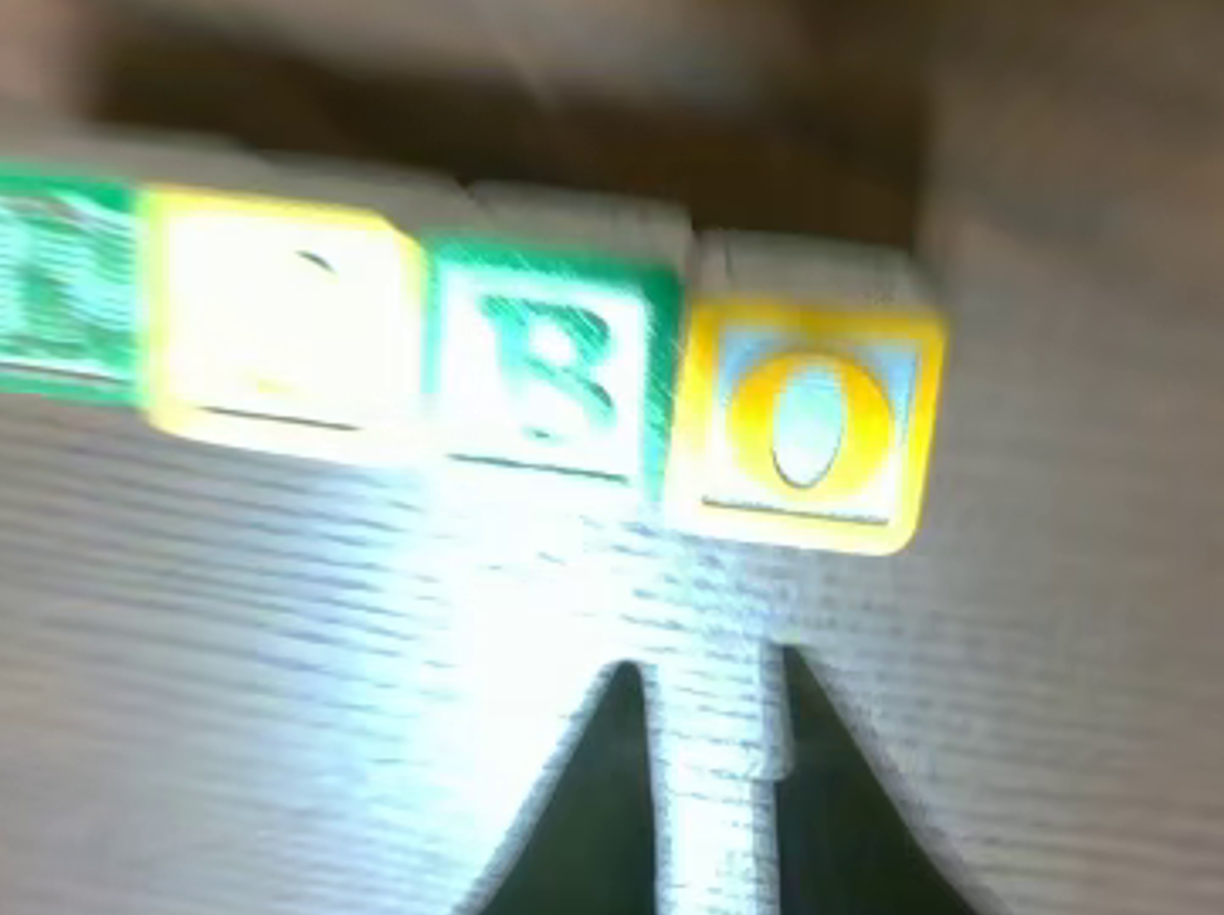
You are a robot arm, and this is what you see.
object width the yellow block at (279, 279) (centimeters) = 3
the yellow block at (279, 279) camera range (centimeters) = 13
